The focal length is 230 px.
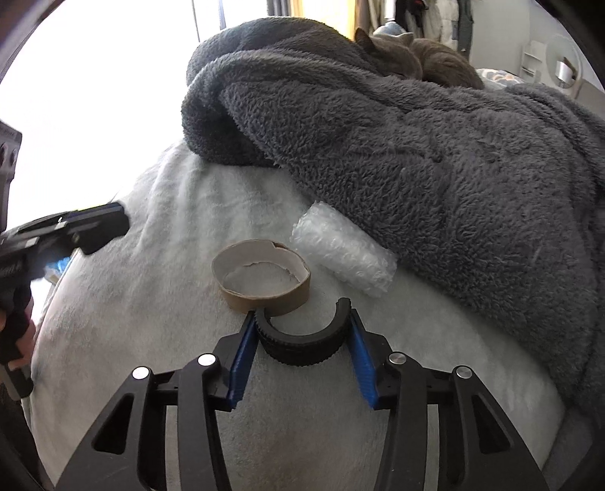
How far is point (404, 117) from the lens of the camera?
0.144m

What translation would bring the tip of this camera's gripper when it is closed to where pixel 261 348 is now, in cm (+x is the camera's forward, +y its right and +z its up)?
(-1.3, -2.3, -1.4)

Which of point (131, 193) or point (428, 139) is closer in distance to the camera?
point (428, 139)

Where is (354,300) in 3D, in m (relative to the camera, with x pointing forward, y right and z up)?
(0.134, 0.031, -0.027)

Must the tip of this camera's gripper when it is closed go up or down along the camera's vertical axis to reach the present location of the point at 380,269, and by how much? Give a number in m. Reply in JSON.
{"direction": "up", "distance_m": 0.029}

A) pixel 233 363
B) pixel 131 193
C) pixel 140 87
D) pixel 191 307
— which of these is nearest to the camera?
pixel 233 363

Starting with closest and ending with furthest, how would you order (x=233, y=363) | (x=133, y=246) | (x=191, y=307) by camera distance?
1. (x=233, y=363)
2. (x=191, y=307)
3. (x=133, y=246)

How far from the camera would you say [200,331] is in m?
0.121

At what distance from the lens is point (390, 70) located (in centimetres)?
22.4

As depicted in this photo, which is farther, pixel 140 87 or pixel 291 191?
pixel 140 87

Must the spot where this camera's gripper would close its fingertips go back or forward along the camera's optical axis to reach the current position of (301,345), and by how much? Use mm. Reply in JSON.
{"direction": "back", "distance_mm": 34}

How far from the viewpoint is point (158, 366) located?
10.4cm

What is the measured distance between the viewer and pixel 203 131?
0.197m

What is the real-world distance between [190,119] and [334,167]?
6.58 inches

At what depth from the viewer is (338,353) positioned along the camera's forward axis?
114 mm

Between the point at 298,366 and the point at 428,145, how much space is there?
0.154m

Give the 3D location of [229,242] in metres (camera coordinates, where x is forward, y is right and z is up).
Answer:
(0.164, -0.053, 0.009)

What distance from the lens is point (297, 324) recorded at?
0.125m

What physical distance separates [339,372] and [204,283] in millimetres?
99

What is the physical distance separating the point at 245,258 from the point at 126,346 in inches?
3.99

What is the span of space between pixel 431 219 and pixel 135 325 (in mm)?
192

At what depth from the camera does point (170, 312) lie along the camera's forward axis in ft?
0.416

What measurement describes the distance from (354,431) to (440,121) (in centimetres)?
21.0

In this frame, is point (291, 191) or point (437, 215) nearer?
point (437, 215)

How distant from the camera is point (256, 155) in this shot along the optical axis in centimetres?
22.0

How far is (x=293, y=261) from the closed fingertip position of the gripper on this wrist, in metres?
0.034

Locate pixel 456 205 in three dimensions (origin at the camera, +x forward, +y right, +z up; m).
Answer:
(0.106, 0.086, 0.027)
